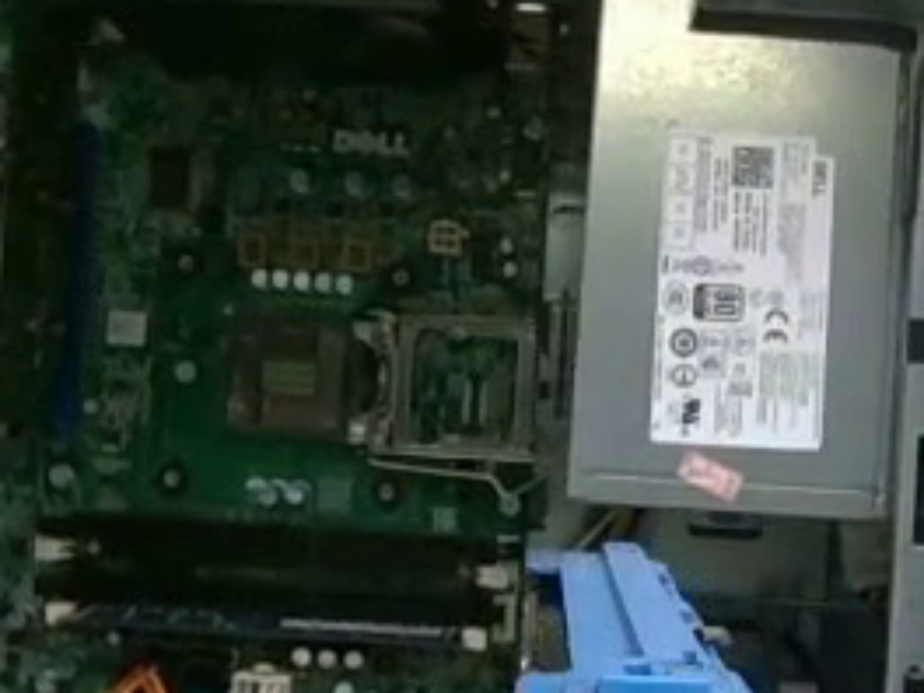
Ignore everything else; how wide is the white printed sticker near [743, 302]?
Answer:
around 0.042 m
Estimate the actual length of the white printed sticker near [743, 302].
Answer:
around 0.077 m
